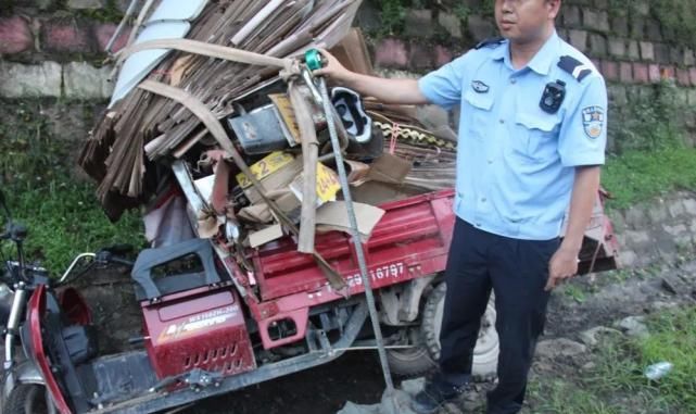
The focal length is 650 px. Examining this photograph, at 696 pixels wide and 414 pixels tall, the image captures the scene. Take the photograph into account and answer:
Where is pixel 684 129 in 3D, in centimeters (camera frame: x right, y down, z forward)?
(428, -98, 827)

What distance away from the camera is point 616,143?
7328 mm

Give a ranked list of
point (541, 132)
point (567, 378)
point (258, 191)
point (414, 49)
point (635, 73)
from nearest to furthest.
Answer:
1. point (541, 132)
2. point (258, 191)
3. point (567, 378)
4. point (414, 49)
5. point (635, 73)

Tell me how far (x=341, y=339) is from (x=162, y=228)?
1.20 meters

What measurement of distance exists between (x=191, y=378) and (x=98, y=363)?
2.15 ft

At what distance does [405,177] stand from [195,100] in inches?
46.5

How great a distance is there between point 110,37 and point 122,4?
255mm

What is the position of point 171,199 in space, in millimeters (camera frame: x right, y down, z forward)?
(-999, -43, 3666)

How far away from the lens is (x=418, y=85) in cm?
297

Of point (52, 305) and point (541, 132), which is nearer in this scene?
point (541, 132)

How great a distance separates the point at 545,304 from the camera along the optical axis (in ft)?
9.25

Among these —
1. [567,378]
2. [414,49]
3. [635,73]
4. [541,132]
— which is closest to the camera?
[541,132]

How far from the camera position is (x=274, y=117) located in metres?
3.11

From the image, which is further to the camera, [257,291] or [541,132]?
[257,291]

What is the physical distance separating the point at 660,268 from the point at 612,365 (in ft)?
8.25

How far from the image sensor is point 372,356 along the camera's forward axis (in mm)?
4191

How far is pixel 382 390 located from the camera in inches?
156

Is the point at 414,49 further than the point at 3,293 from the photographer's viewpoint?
Yes

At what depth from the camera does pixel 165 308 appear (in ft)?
10.6

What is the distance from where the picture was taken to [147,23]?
12.4ft

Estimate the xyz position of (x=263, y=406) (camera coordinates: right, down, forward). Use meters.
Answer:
(-0.50, 1.17, 3.80)

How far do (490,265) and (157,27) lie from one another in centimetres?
221

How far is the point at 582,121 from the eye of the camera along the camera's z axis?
244 centimetres
